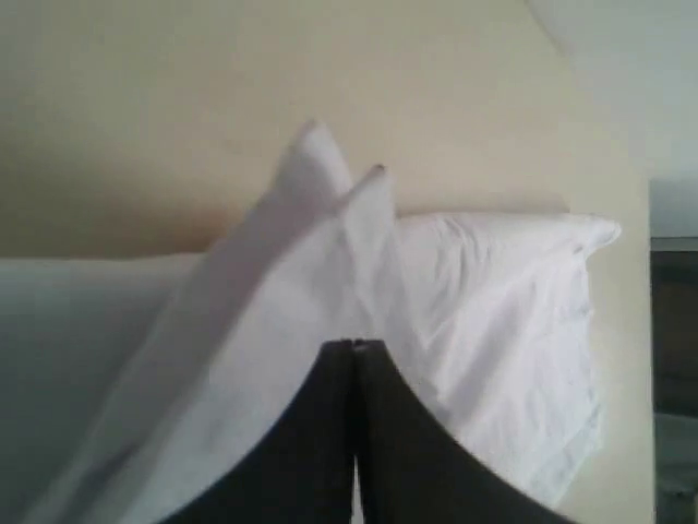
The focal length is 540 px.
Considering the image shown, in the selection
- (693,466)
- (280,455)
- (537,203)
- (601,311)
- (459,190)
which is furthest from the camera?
(693,466)

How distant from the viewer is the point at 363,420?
0.09m

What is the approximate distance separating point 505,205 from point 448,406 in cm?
16.6

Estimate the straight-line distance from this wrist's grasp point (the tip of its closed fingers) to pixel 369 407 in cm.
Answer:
3.3

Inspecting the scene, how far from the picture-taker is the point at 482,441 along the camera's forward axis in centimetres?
33.5

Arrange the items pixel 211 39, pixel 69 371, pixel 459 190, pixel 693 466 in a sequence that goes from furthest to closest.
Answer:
pixel 693 466, pixel 459 190, pixel 211 39, pixel 69 371

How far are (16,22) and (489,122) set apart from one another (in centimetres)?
30.9

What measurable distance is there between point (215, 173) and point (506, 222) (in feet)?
0.74

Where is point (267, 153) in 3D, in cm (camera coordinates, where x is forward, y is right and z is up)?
(20.6, -3.0, 3.2)

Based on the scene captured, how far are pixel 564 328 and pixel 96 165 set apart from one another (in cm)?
43.2

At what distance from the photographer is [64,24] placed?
0.14 m

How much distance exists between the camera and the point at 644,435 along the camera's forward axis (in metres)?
0.75

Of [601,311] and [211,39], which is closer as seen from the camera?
[211,39]

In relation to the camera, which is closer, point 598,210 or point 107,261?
point 107,261

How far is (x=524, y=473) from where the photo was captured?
0.38 m

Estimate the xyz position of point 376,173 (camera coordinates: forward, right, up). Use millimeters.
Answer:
(264, 15, 32)

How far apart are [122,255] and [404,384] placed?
10.1 centimetres

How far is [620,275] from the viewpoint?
2.229 feet

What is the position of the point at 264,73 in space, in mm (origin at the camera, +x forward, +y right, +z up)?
(205, -31, 62)

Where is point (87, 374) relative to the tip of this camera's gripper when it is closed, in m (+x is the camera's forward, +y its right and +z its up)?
(0.030, -0.073, -0.006)

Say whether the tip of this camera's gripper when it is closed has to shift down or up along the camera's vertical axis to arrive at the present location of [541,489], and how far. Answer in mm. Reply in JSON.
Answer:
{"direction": "down", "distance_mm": 157}

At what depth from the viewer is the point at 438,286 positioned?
28.9cm

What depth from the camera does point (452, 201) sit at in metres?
0.33

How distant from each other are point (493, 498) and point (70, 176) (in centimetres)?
13.3

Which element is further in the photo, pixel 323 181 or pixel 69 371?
pixel 323 181

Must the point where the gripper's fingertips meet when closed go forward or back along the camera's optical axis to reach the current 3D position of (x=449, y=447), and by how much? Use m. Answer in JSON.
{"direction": "back", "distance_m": 0.044}

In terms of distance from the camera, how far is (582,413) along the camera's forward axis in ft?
1.64
